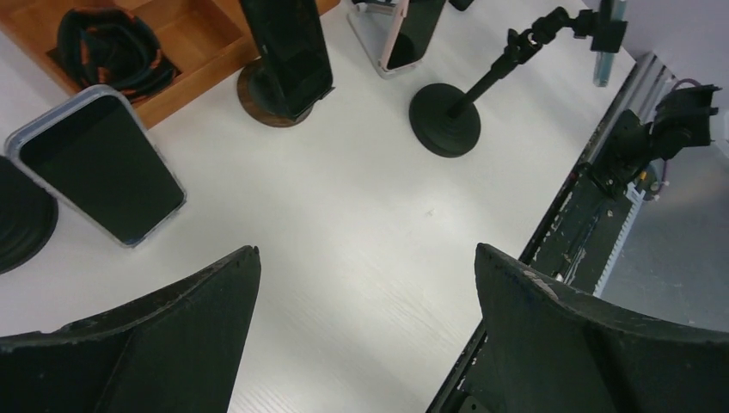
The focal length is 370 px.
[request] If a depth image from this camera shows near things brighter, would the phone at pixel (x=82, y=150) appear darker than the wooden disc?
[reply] no
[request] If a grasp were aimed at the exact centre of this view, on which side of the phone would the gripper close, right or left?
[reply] right
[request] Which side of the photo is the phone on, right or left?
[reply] left
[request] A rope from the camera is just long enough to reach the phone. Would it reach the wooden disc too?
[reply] no
